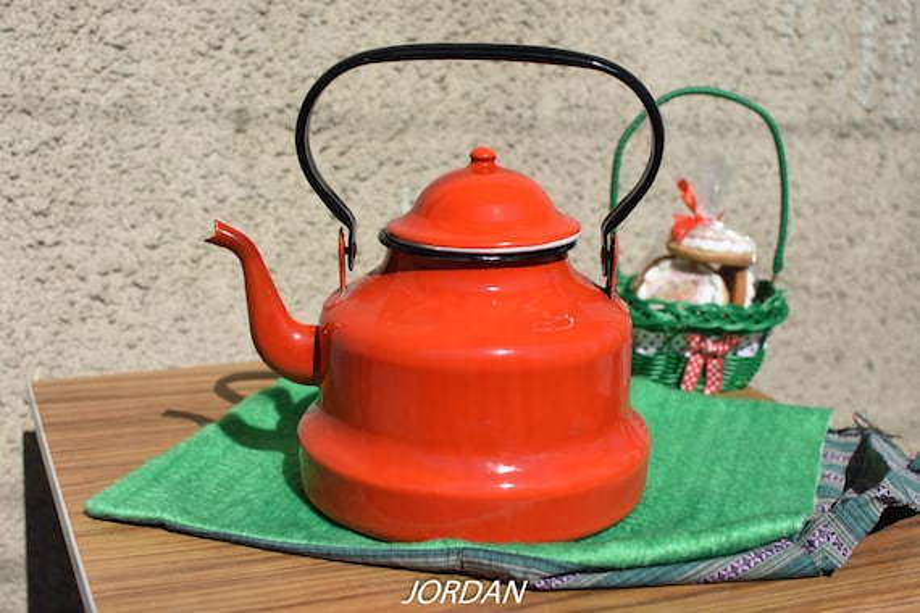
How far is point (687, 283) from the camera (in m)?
1.130
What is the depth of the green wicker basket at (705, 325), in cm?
110.9
